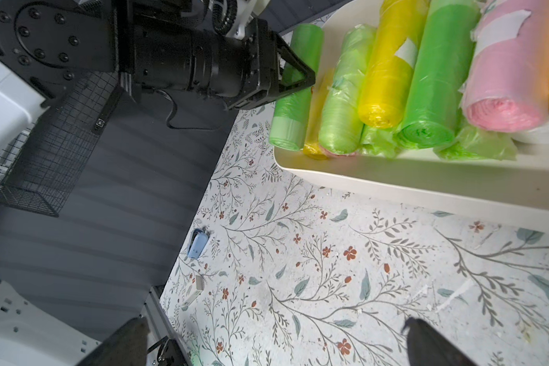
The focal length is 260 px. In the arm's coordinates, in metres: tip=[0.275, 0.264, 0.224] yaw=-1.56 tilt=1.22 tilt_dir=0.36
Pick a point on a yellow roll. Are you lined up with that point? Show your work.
Yellow roll: pixel (403, 13)
Spot straight below the gripper: (453, 363)
Error right in the picture ≈ 0.079 m, ignoring height (the point only appears left of the landing spot because of the viewpoint)
Error up in the picture ≈ 0.291 m
Picture right, in the arm's axes = (cos(yaw), sin(yaw)) = (cos(-1.56), sin(-1.56)) = (0.011, -1.000)
Picture up, in the arm's axes = (-sin(yaw), cos(yaw)) = (1.000, 0.011)
Move = error right × picture right + error up × picture up = 0.079 × (0.011, -1.000) + 0.291 × (1.000, 0.011) = (0.292, -0.076) m
Goal = tip + move = (0.275, 0.264) + (0.292, -0.076) = (0.567, 0.188) m
Length of the move = √(0.292² + (-0.076)²) = 0.302 m
Lined up (within 0.02 m)? 0.302 ≥ 0.02, so no
